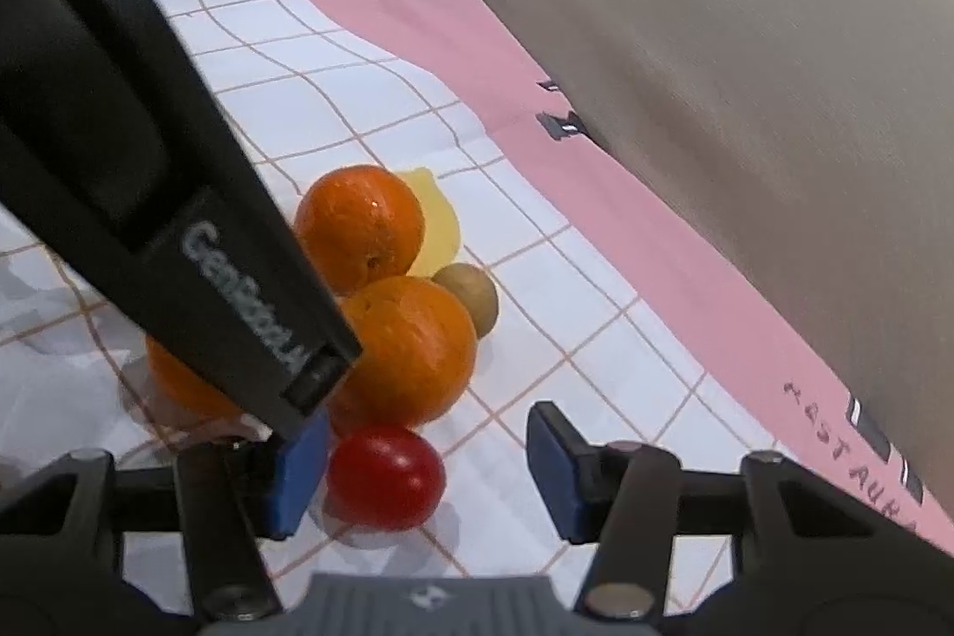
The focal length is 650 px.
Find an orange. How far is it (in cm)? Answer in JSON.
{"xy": [414, 367], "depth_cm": 17.4}
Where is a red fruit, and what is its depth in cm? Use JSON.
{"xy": [385, 477], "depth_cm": 16.3}
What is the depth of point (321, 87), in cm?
30.0
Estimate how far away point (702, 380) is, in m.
0.277
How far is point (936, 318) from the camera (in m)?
0.314
